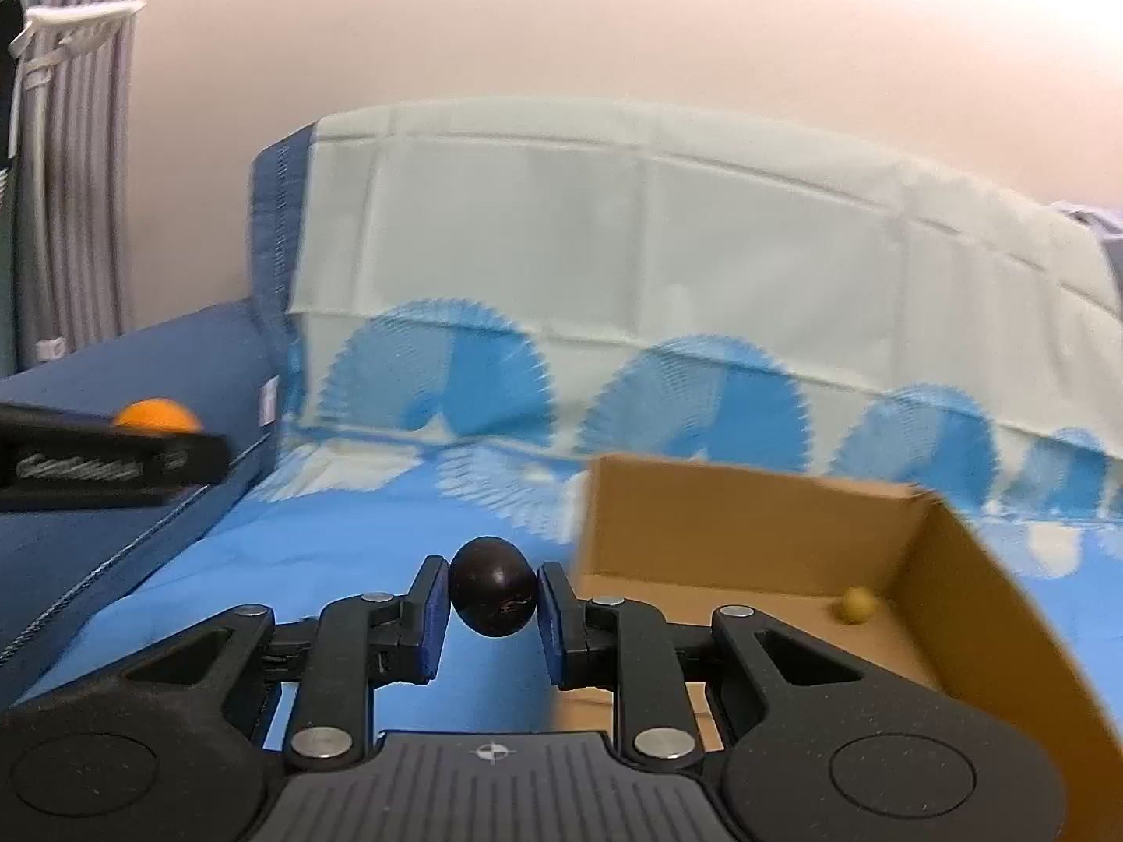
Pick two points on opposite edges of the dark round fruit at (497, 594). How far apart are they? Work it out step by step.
True span ≈ 2.5 cm
Opposite edges: (464, 544), (520, 629)
Span in pixels = √((520 − 464)² + (629 − 544)²) = 102 px
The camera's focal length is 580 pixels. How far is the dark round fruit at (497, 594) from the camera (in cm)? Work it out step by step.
Distance from the camera = focal length × true span / span in pixels = 580 × 2.5 / 102 = 14.2 cm
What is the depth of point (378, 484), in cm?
61.5
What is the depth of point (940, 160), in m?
0.605
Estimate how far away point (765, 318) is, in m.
0.585
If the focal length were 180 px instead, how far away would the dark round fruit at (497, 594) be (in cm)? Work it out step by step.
Distance from the camera = focal length × true span / span in pixels = 180 × 2.5 / 102 = 4.4 cm
